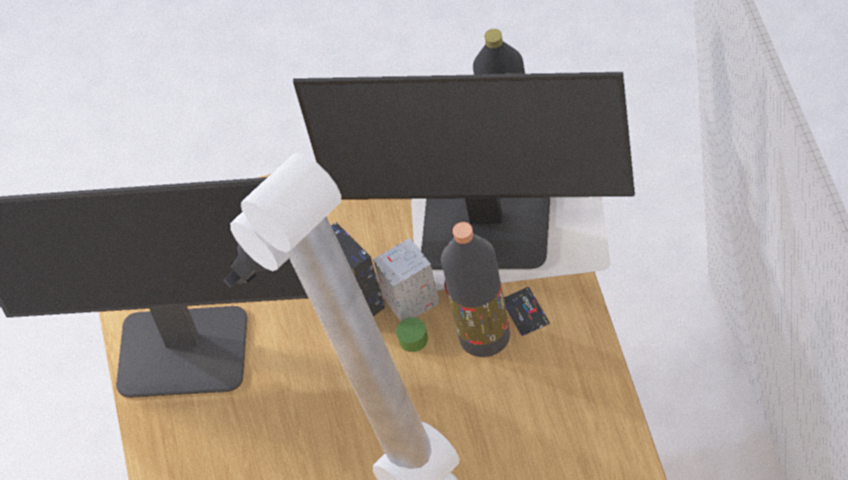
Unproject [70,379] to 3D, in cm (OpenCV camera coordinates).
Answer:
(-74.8, 29.5, 467.7)

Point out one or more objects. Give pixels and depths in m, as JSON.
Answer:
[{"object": "cylinder", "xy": [412, 334], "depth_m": 3.713}, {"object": "box", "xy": [406, 280], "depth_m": 3.674}]

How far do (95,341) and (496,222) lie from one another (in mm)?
1236

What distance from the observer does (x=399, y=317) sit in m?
3.76

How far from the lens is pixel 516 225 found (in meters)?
3.83

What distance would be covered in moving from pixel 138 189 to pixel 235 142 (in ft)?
5.23

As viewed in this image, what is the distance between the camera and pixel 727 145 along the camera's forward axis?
12.981 ft

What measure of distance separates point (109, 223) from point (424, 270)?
21.41 inches

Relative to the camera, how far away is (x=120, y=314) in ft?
12.65

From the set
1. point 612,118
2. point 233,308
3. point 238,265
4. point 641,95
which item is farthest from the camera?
point 641,95

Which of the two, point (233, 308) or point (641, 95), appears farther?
point (641, 95)

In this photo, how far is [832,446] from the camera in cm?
373.7

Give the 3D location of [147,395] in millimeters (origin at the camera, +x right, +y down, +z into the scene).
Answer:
(-468, 263, 3744)

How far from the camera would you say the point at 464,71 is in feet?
16.43

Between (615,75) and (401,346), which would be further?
(401,346)

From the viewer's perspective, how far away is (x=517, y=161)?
367.1cm

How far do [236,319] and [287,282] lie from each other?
0.24 metres

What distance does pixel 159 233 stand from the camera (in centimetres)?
349.0
